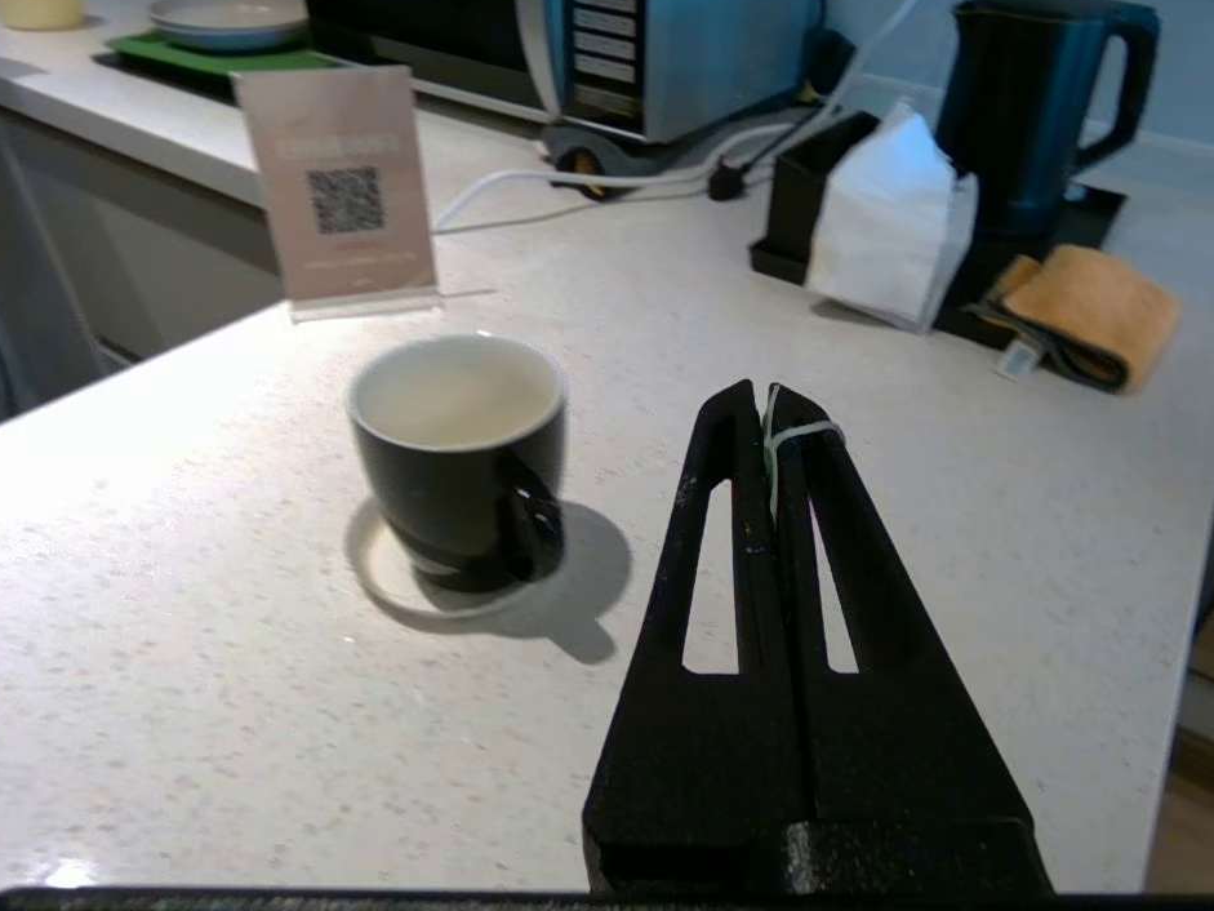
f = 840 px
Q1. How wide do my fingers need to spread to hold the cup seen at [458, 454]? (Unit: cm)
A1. around 8.1 centimetres

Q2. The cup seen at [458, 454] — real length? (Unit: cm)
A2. around 11.6 centimetres

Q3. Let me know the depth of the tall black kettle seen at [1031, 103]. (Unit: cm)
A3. around 68.1 centimetres

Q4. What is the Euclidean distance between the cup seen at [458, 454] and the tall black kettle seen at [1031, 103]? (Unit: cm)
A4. around 58.7 centimetres

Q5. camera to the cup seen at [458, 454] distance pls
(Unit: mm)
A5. around 326 millimetres

